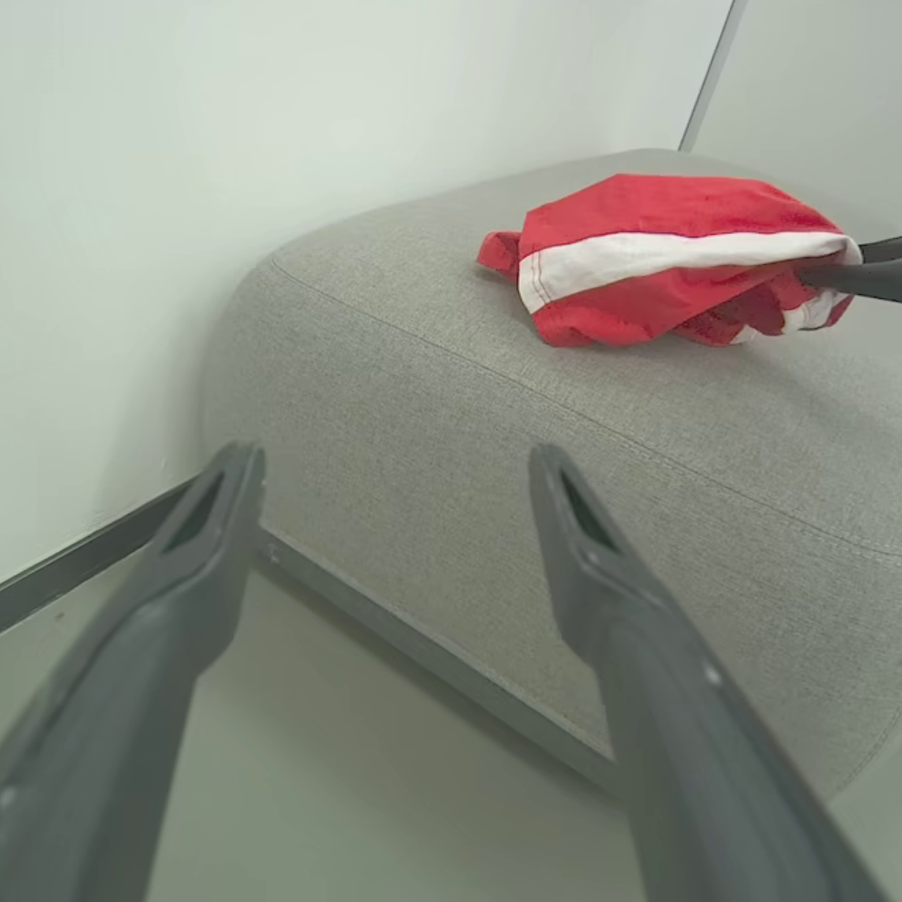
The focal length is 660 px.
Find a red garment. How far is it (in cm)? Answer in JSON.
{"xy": [656, 254], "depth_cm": 40.0}
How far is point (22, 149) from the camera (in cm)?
40.1
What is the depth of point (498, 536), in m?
0.439
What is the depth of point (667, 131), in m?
1.520
